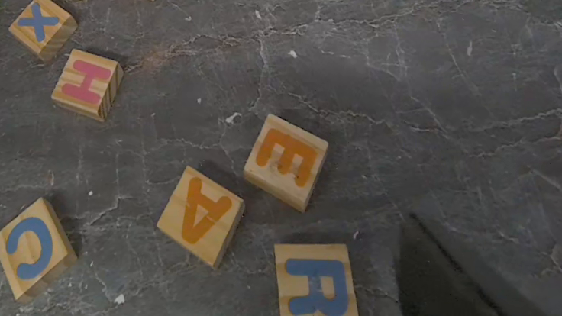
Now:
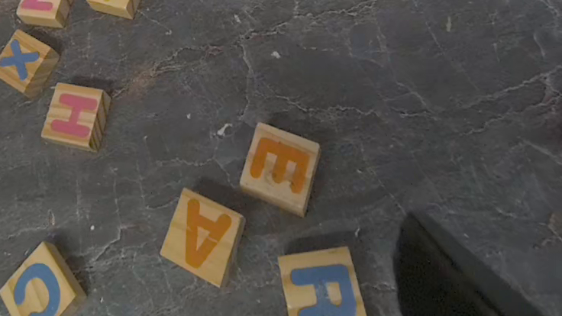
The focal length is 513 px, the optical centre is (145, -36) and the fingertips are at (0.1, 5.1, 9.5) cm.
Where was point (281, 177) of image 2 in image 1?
[287, 169]
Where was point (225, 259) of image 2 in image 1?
[221, 240]
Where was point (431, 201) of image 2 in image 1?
[434, 215]
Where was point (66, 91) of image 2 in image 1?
[81, 59]
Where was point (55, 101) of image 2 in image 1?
[68, 67]
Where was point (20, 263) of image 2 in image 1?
[16, 216]
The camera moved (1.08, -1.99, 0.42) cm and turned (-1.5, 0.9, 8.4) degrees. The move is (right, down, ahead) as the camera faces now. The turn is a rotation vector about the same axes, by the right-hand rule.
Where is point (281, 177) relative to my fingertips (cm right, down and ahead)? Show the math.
Same point in image 1: (287, 169)
Lens distortion: small
Corrected for the turn = (287, 169) rotated by (1.5, -0.9, -8.4) degrees = (304, 131)
Shift in y = 131 - 177 = -46 px
Pixels from centre = 131 - (-36) = 167 px
Depth = (focal length * move down - pixels from centre * move ahead) / shift = (513 * (-1.99) - 167 * 0.42) / (-46) = (-1020.87 - 70.14) / (-46) = -1091.01 / (-46) = 23.7 cm
Right of the camera ~ 6.3 cm
Down from the camera ~ 9.2 cm
From the fingertips = (right, down, depth) - fingertips = (6.3, 9.2, 23.7) - (0.1, 5.1, 9.5) = (6.2, 4.1, 14.2) cm
Would the fingertips close on that exact spot? no
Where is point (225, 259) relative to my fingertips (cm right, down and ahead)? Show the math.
Same point in image 1: (221, 240)
Lens distortion: small
Corrected for the turn = (221, 240) rotated by (1.5, -0.9, -8.4) degrees = (250, 209)
Shift in y = 209 - 259 = -50 px
Pixels from centre = 209 - (-36) = 245 px
Depth = (focal length * move down - pixels from centre * move ahead) / shift = (513 * (-1.99) - 245 * 0.42) / (-50) = (-1020.87 - 102.9) / (-50) = -1123.77 / (-50) = 22.5 cm
Right of the camera ~ 3.5 cm
Down from the camera ~ 12.1 cm
From the fingertips = (right, down, depth) - fingertips = (3.5, 12.1, 22.5) - (0.1, 5.1, 9.5) = (3.4, 7.0, 13.0) cm
Would the fingertips close on that exact spot? no
